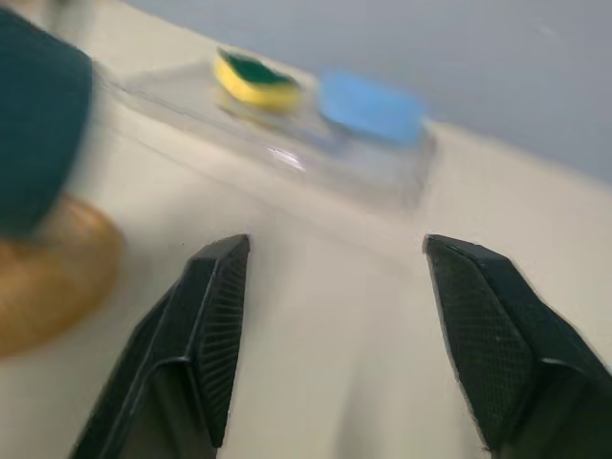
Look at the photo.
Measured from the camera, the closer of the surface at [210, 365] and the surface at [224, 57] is the surface at [210, 365].
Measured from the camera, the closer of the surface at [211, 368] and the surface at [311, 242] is the surface at [211, 368].
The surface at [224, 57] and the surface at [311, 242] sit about 25.6 cm from each other.
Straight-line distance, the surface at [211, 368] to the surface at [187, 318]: 1.0 cm.
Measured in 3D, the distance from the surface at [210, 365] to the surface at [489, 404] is 5.1 cm.
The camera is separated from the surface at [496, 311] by 6.6 cm.
